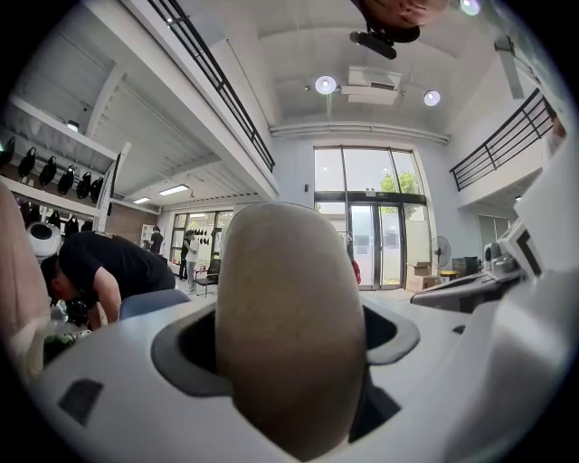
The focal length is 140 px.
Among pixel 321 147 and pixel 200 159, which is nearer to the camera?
pixel 200 159

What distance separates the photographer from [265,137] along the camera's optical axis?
3548 mm

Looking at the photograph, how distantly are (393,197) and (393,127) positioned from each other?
227.0cm

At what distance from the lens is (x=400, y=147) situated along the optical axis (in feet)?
11.541

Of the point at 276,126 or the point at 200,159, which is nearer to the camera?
the point at 200,159

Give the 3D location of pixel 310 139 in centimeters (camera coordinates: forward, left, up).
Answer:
(396.4, -68.8, 300.9)

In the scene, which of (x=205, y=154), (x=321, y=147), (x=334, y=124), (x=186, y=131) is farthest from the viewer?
(x=321, y=147)

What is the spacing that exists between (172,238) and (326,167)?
613.0 centimetres

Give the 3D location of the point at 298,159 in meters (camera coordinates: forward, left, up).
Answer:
(3.957, -0.259, 2.233)

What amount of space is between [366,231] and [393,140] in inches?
127.60

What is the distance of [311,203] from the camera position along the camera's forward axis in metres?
3.714

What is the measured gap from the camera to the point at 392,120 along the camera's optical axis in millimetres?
3119

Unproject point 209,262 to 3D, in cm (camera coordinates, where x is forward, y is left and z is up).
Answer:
(412.8, 268.7, -105.9)

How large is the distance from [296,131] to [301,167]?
4.089ft

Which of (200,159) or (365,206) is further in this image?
(365,206)

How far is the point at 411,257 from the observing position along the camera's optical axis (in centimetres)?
315.0

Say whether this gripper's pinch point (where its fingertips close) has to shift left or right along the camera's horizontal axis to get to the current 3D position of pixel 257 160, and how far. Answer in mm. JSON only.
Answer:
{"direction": "left", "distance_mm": 649}

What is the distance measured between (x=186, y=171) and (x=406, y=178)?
600.8 cm

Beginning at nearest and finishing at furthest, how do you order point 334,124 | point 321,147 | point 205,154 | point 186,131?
point 186,131 → point 205,154 → point 334,124 → point 321,147

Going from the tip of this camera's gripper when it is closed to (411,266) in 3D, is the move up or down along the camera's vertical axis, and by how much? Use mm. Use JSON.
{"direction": "down", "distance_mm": 909}

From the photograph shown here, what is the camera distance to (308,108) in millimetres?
3631

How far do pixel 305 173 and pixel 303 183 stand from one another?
1.118 ft

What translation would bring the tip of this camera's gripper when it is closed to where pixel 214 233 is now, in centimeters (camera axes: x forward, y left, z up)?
(416.0, 253.4, -3.4)

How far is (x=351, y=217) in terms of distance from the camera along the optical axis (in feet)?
12.045

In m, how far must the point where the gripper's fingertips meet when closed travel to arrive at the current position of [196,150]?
2.902

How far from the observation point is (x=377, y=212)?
3.568 m

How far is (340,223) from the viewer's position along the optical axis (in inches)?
144.94
